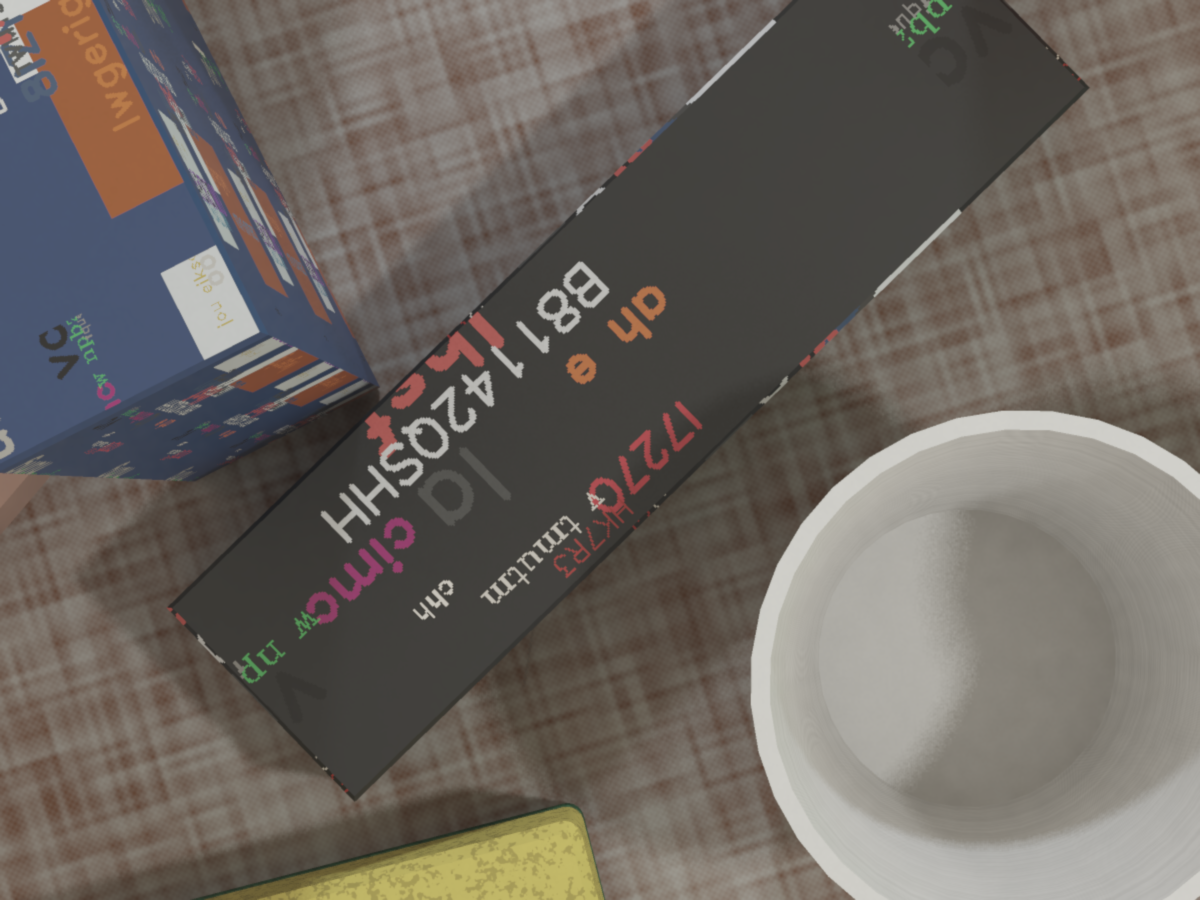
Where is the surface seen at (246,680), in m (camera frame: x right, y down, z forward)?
(-0.062, 0.040, 0.527)

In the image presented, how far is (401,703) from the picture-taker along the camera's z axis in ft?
1.729

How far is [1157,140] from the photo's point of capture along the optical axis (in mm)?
563

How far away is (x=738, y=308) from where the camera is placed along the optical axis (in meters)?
0.528

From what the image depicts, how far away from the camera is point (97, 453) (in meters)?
0.423

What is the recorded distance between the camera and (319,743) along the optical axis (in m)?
0.527

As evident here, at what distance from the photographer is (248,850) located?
22.11 inches

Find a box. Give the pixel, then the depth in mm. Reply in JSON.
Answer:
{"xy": [616, 364], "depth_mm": 528}

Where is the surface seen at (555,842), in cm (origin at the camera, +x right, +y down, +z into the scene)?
(-0.8, 6.9, 52.7)

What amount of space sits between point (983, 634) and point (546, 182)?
117 mm

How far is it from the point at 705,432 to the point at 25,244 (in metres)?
0.172

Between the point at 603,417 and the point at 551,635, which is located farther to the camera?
the point at 551,635

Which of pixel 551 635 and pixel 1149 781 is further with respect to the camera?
pixel 551 635

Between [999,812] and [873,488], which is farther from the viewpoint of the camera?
[999,812]

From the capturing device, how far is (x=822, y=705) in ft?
1.808

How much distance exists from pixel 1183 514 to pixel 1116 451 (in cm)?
1.9

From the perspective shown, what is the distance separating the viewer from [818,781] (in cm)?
50.6

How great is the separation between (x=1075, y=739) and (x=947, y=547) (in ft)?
0.140
